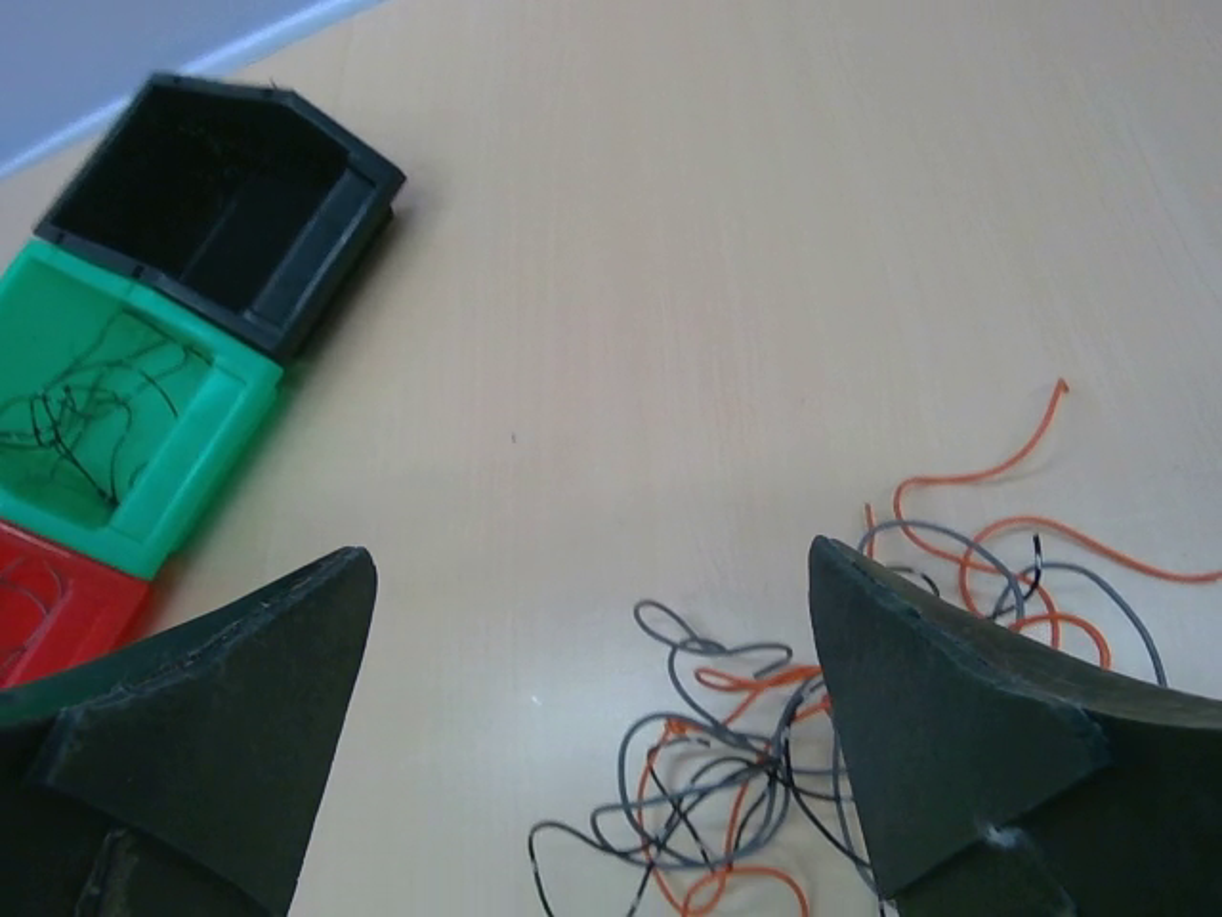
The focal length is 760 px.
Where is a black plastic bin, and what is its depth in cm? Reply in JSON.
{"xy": [226, 195], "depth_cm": 48.7}
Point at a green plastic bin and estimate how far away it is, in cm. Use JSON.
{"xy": [134, 402], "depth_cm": 45.0}
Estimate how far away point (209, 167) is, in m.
0.474
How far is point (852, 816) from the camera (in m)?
0.234
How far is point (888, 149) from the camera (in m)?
0.320
